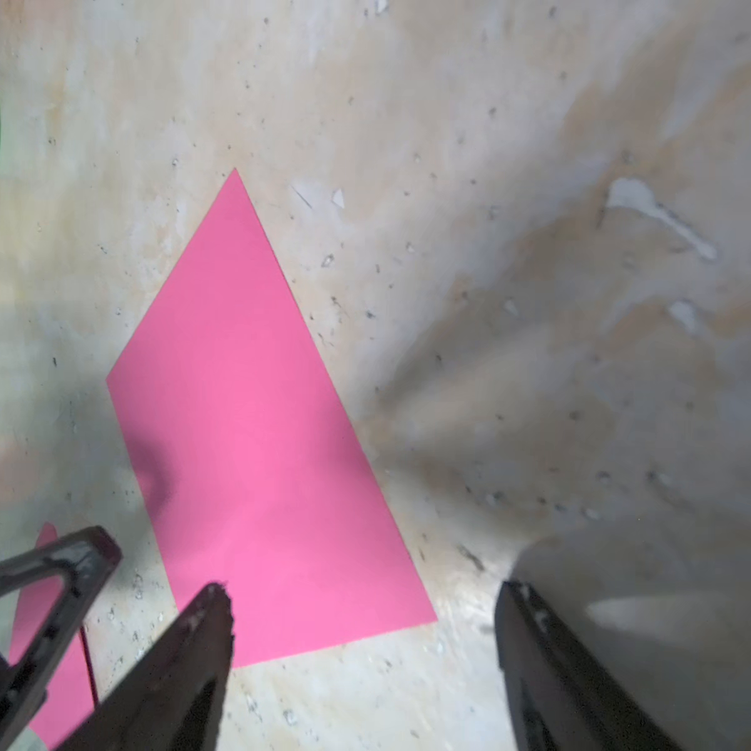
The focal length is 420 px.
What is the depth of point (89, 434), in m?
0.250
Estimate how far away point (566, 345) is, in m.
0.085
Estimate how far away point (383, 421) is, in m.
0.114
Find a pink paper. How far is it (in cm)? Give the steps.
Position in the image: (266, 502)
Endpoints: (163, 286), (323, 648)
Span in the image = sqrt((323 - 163)**2 + (648 - 286)**2) = 396 px
Real span ~ 14.3 cm
Distance from the camera = focal length * real span / span in the image = 420 * 14.3 / 396 = 15.2 cm
